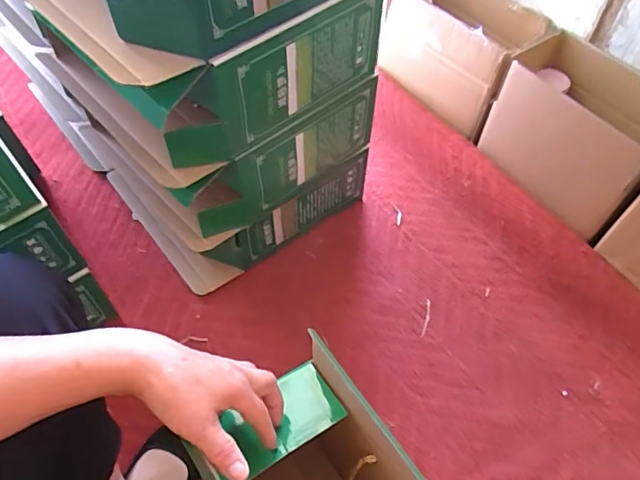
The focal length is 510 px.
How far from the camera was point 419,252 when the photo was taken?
91.4 centimetres

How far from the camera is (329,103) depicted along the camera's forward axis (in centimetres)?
72.3

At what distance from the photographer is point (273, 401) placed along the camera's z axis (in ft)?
1.475

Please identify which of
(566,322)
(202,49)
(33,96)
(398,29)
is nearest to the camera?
(202,49)

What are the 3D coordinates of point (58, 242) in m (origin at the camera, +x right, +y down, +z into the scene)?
(-0.328, 0.003, 0.638)

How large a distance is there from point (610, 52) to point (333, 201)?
51.2 cm

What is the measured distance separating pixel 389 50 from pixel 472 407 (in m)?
0.706

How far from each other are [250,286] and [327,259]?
144 millimetres

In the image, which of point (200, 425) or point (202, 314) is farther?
point (202, 314)

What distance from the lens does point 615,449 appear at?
707 millimetres

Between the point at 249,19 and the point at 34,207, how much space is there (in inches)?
12.83

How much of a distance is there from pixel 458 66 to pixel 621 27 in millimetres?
253

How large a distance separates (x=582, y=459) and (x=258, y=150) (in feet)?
2.049

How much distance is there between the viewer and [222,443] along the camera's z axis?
370 mm

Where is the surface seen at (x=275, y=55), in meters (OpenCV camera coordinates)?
(-0.050, -0.208, 0.588)

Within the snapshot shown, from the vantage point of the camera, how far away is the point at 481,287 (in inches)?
33.99

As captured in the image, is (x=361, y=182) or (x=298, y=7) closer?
(x=298, y=7)

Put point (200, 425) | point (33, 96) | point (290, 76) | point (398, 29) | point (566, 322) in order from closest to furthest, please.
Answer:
point (200, 425) → point (290, 76) → point (566, 322) → point (398, 29) → point (33, 96)

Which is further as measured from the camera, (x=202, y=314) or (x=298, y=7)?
(x=202, y=314)

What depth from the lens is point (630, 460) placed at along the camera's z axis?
0.697m

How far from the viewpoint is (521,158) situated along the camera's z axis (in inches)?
36.29

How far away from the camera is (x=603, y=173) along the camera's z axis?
31.20 inches

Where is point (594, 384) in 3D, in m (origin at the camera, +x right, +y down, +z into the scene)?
(0.425, 0.224, 0.771)
